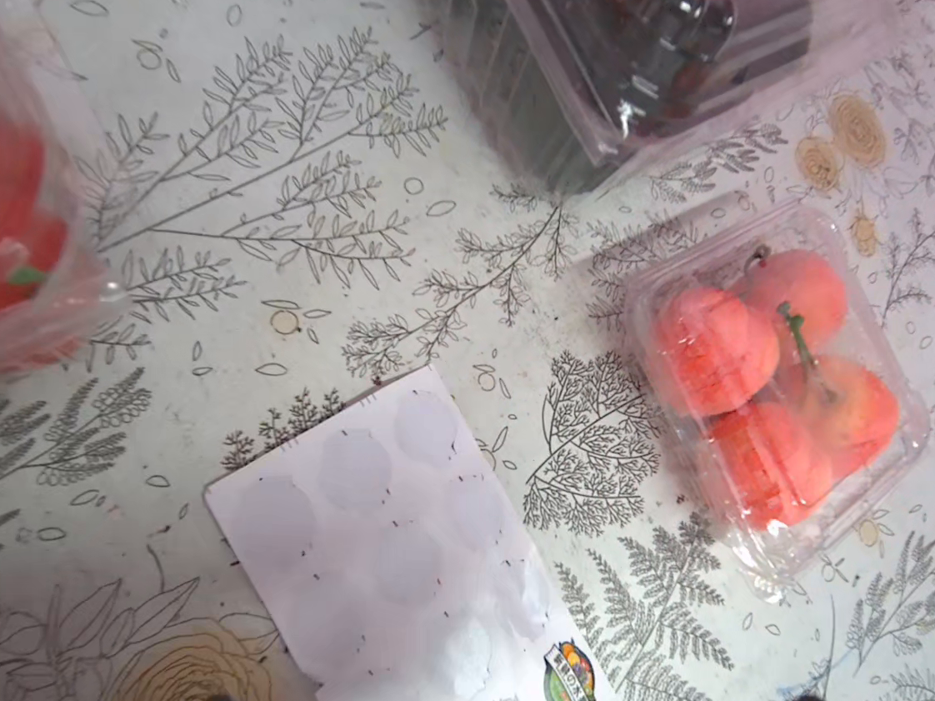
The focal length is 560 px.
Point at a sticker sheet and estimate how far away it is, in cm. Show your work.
Pixel: (375, 532)
Edge pixels: (318, 683), (540, 558)
Apparent size = sqrt((540 - 318)**2 + (683 - 558)**2) = 255 px
Physical size ~ 7.0 cm
Depth = focal length * physical size / apparent size = 560 * 7.0 / 255 = 15.4 cm
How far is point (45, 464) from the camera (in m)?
0.14
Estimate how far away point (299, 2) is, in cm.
18.4
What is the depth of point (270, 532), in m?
0.15
